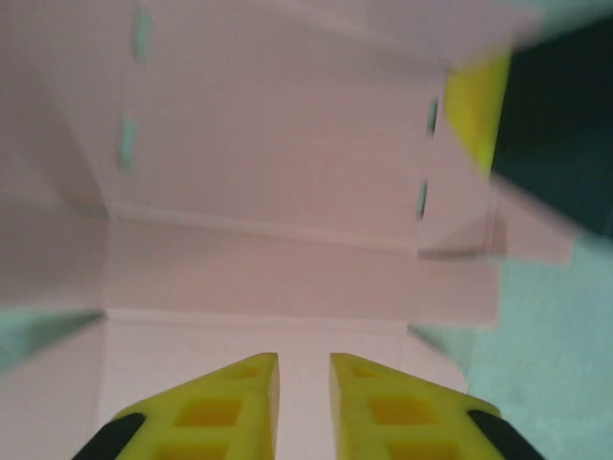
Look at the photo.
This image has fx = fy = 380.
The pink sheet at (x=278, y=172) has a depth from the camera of 17.3 cm.
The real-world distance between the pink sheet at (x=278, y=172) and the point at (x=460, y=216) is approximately 11.0 cm.
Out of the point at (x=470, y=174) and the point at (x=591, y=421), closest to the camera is the point at (x=470, y=174).
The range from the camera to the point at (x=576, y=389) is 25.4 cm.
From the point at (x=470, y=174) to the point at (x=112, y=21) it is 19.1 cm.
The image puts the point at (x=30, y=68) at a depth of 13.8 cm.
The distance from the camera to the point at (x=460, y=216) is 21.3 cm.
